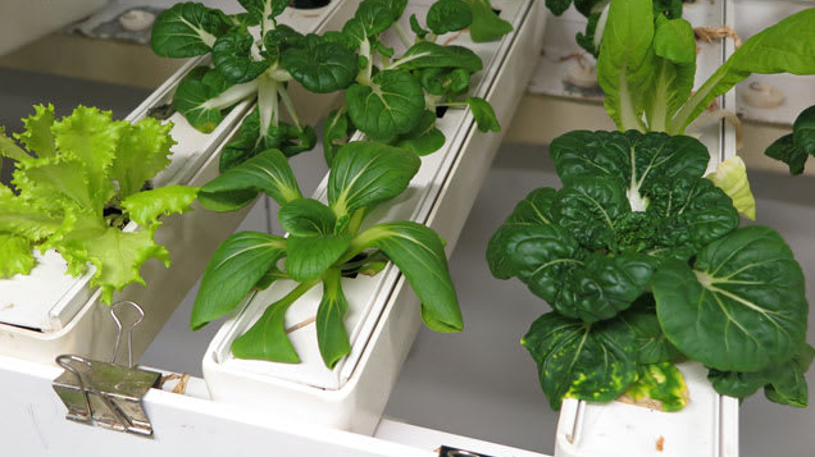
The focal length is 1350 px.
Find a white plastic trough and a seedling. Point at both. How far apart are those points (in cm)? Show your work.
White plastic trough: pixel (387, 289), depth ≈ 88.4 cm
Seedling: pixel (319, 250), depth ≈ 83.8 cm
Difference across the image ≈ 5.1 cm
Depth difference = 88.4 − 83.8 = 4.6 cm
Total distance = √(difference across the image² + depth difference²) = √(5.1² + 4.6²) = 6.9 cm
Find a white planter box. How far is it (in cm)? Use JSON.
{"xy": [640, 428], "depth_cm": 80.9}
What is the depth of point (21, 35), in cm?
138.0
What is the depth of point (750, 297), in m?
0.812
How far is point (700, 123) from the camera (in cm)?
107.1
